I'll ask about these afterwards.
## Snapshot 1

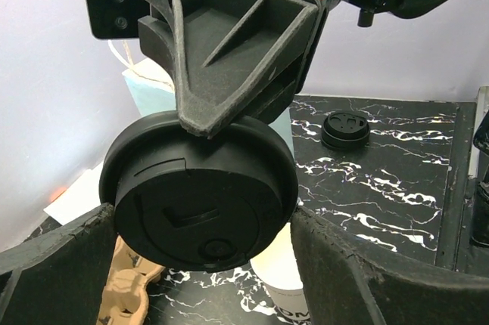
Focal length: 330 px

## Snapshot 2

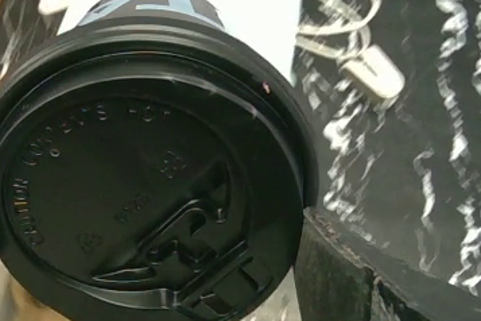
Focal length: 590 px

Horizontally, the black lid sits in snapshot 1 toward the right.
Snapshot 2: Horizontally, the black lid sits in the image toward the left.
